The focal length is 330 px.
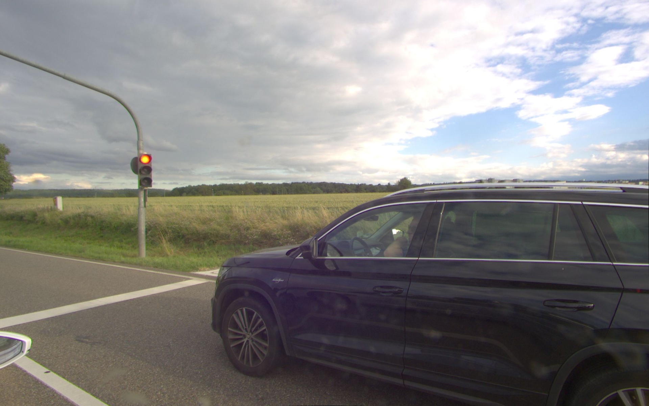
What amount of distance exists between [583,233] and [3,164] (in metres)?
50.4

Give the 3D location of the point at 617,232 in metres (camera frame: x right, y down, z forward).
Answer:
(1.58, 0.12, 1.79)

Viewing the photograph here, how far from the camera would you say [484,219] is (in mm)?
2307

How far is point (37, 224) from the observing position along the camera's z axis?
25069 millimetres

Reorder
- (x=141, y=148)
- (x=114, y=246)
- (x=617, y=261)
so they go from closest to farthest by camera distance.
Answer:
(x=617, y=261)
(x=141, y=148)
(x=114, y=246)

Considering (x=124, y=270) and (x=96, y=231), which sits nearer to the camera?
(x=124, y=270)

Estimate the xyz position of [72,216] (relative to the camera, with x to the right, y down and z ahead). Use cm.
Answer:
(-1696, 44, 2228)

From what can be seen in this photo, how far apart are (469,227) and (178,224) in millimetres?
15437

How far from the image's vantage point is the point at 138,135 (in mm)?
11426

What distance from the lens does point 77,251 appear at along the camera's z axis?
12.6 meters

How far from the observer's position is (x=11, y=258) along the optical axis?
1089cm

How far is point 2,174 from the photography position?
3512cm

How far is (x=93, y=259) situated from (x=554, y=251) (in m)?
12.4

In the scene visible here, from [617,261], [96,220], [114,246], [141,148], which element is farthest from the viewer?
[96,220]

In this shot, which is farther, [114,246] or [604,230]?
[114,246]

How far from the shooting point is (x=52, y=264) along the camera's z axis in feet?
31.5

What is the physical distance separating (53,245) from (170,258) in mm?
8793

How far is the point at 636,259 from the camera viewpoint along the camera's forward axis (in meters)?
1.69

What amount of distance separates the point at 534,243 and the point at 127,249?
49.9 ft

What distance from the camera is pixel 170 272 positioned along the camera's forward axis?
835 centimetres

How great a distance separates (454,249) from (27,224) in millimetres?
33732

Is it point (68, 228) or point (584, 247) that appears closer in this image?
point (584, 247)

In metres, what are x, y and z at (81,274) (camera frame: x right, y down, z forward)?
(-5.99, 1.54, 8.17)
